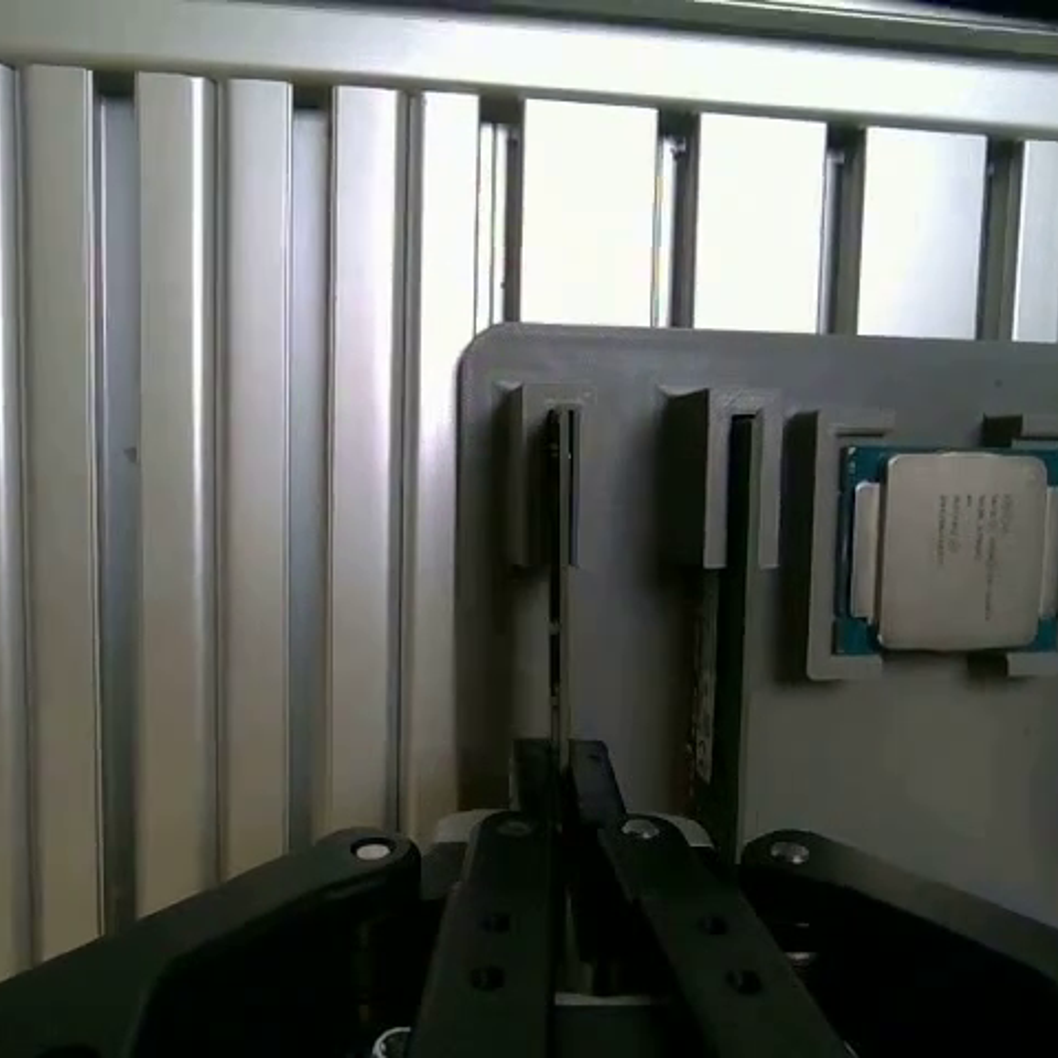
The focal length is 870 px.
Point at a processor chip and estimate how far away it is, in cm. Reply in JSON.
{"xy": [948, 549], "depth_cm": 18.1}
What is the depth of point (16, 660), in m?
0.18
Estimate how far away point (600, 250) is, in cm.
19.2
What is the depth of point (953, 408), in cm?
19.5
